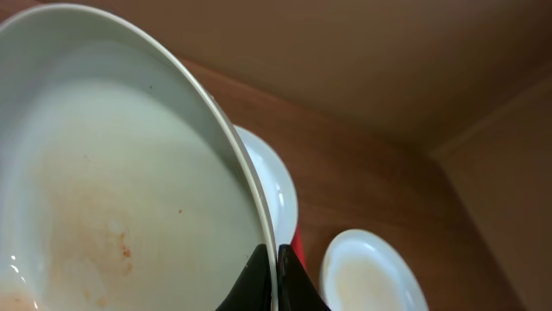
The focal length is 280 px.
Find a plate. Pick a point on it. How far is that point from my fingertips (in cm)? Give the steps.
Where the fingertips would meet: pixel (272, 257), depth ≈ 9.5 cm
Plate: pixel (277, 182), depth ≈ 37.0 cm
Ahead = object depth − fingertip depth = 37.0 − 9.5 = 27.5 cm
Right of the fingertips ≈ 0.5 cm
Down from the fingertips ≈ 0.2 cm
Total distance = √(ahead² + right² + down²) = √(27.5² + 0.5² + 0.2²) = 27.5 cm
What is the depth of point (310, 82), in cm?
55.1
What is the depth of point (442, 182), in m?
0.75
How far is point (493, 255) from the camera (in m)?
0.65
